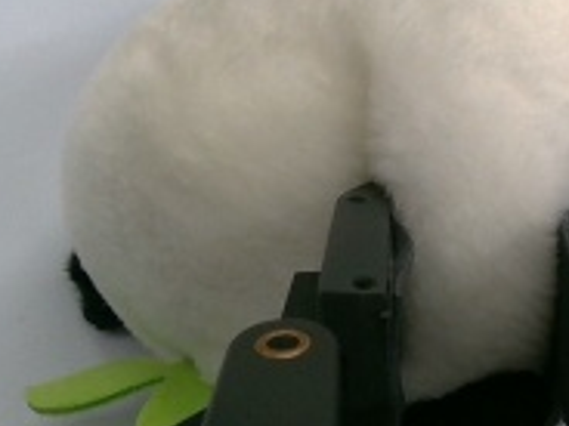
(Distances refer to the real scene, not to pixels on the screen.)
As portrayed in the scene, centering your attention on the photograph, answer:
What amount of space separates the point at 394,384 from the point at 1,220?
134mm

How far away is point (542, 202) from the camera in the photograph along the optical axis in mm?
87

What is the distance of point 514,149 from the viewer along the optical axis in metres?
0.087

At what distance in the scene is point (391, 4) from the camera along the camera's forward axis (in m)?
0.100

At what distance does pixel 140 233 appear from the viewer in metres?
0.121

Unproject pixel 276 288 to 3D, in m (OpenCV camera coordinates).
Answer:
(-0.001, 0.013, 0.116)

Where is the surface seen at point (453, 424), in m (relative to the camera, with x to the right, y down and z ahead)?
(0.025, 0.032, 0.098)

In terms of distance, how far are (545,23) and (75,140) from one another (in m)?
0.083

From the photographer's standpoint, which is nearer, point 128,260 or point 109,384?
point 128,260

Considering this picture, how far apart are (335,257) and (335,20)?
0.037 metres

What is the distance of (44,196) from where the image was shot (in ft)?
0.618

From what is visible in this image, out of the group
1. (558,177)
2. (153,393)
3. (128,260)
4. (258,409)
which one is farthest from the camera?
(153,393)

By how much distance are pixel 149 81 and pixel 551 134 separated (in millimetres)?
63

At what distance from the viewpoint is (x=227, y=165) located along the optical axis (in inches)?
4.11

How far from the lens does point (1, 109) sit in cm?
19.9

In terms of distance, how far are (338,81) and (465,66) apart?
0.019m

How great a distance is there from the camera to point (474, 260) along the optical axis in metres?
0.089

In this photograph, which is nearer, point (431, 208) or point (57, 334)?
point (431, 208)

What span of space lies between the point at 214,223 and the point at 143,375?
60mm

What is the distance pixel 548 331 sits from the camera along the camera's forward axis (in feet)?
0.295

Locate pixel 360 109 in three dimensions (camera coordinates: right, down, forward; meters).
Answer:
(0.011, -0.015, 0.097)

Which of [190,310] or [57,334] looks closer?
[190,310]

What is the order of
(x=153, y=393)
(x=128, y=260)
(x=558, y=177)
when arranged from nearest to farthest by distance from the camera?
(x=558, y=177) → (x=128, y=260) → (x=153, y=393)
